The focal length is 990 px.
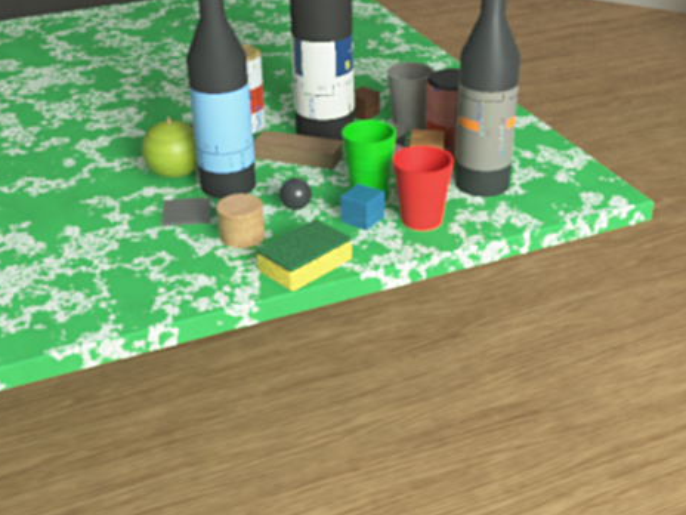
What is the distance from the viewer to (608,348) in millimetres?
2024

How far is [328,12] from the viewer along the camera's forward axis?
4.411 ft

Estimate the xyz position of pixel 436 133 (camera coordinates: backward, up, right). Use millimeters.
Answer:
(-1370, 172, 131)

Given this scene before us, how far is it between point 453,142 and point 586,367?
776 mm

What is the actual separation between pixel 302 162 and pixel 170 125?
189mm

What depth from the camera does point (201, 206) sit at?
1.30 metres

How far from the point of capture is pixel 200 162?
1.31 metres

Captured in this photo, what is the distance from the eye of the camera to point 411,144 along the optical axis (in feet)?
4.41

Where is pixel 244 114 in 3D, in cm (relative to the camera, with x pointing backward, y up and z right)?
(-127.2, 18.4, -12.6)

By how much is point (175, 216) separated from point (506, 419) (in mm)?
858

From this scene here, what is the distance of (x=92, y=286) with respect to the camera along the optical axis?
1154mm

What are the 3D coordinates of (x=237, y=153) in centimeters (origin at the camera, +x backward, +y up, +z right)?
(-128.9, 13.6, -13.8)

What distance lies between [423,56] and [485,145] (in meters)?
0.51

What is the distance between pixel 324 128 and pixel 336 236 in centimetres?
30.8

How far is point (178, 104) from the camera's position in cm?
157.8

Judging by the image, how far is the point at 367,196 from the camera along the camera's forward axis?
123.9 cm

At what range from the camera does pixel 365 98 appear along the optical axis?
149.6cm
